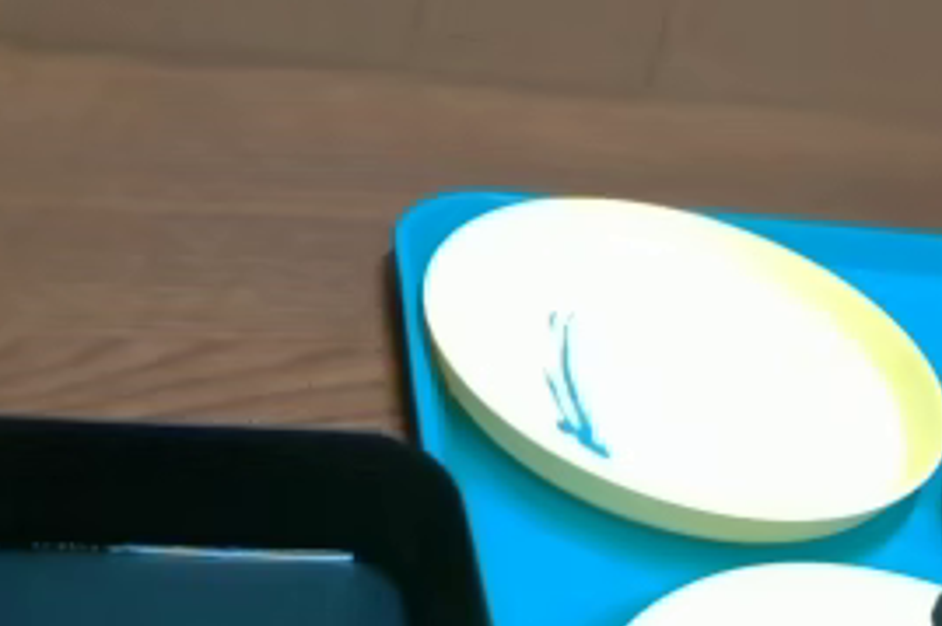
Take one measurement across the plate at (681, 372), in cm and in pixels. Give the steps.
True span ≈ 18.3 cm
Edge pixels: (426, 287), (941, 458)
Apparent span = √((941 − 426)² + (458 − 287)²) = 543 px
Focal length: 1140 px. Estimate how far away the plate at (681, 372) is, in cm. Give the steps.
Depth = focal length × true span / apparent span = 1140 × 18.3 / 543 = 38.4 cm
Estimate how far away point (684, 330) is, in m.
0.445
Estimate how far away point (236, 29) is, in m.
0.607
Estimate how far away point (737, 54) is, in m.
0.666
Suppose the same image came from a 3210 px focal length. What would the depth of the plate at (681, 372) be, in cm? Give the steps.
Depth = focal length × true span / apparent span = 3210 × 18.3 / 543 = 108.2 cm
